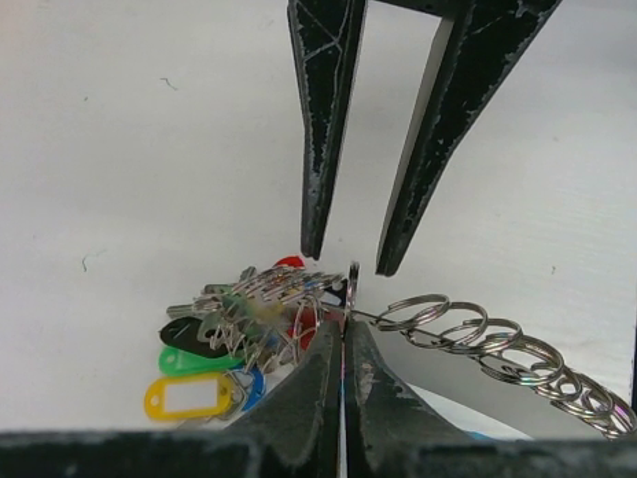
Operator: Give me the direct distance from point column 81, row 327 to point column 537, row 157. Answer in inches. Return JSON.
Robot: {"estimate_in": 11.0}
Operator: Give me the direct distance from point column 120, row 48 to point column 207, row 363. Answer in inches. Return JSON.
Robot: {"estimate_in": 9.7}
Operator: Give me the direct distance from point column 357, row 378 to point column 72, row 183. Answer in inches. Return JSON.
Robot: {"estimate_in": 12.0}
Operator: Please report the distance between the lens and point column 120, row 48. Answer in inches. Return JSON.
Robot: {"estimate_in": 15.5}
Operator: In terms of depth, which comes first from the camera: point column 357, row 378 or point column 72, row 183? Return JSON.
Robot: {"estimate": "point column 357, row 378"}
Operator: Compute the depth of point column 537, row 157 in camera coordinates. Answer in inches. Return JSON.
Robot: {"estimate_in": 12.2}
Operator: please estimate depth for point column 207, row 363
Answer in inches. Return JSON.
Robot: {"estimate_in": 10.9}
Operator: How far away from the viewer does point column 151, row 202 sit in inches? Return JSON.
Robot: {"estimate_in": 13.2}
